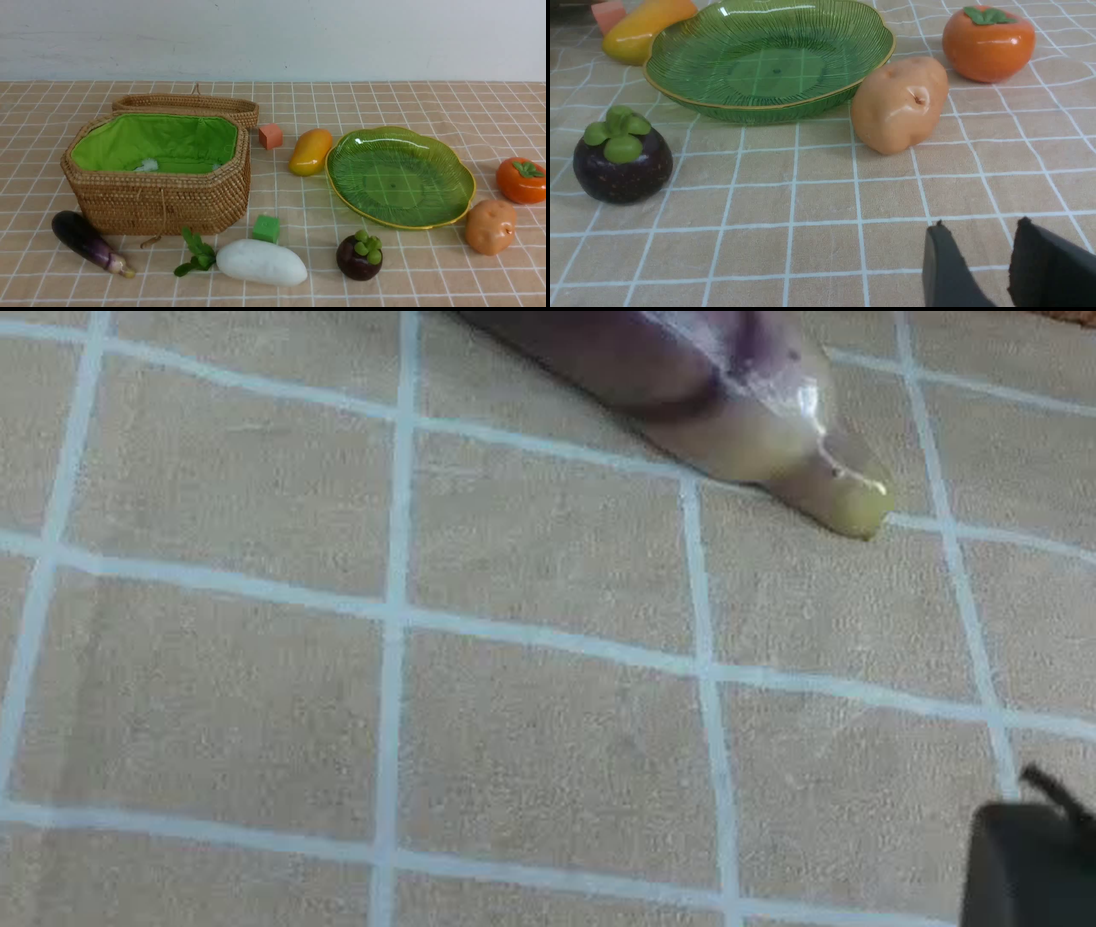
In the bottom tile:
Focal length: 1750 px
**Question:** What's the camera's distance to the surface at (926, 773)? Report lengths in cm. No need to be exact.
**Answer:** 27 centimeters

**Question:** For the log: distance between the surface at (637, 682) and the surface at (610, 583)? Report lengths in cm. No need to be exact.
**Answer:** 2 centimeters

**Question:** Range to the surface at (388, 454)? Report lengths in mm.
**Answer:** 276 millimeters

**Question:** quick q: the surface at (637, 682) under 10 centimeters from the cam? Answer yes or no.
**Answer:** no

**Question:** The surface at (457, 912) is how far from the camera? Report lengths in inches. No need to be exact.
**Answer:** 9 inches

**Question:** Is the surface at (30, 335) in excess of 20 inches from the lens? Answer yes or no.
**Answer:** no

